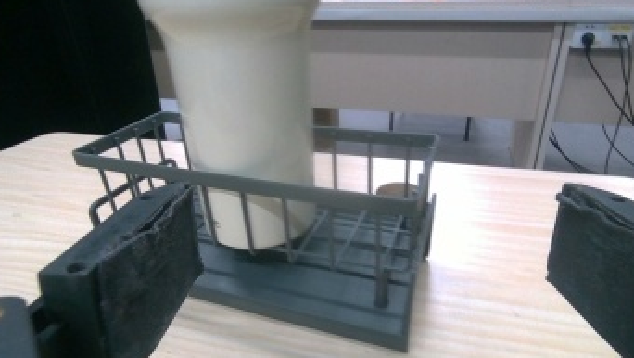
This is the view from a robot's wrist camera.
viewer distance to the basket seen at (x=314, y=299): 0.26 metres.
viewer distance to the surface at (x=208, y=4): 0.19 metres.
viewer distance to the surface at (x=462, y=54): 1.49 metres.
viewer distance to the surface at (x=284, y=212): 0.24 metres.
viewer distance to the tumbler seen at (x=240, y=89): 0.21 metres.
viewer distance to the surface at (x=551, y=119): 1.47 metres.
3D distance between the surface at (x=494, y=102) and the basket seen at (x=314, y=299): 1.49 metres.
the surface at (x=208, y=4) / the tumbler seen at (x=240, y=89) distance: 0.04 metres.
